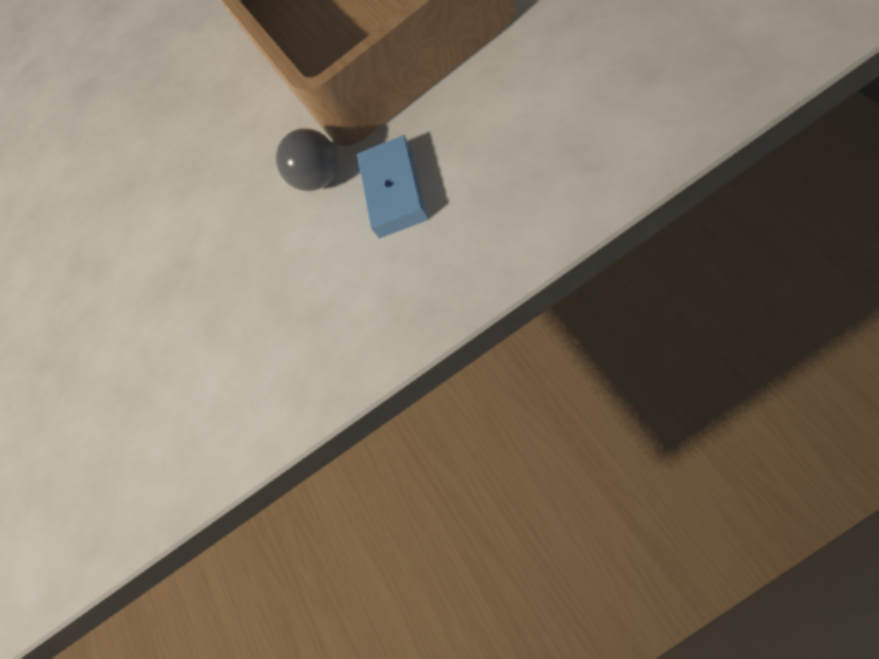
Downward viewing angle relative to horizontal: 60 degrees
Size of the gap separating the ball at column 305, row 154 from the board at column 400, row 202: 1.3 cm
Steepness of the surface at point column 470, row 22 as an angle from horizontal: 90 degrees
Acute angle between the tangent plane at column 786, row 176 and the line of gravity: 90 degrees
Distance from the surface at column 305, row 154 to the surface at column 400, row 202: 6.8 cm
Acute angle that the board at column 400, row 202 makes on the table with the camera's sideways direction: 78 degrees
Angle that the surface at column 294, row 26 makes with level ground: 0 degrees
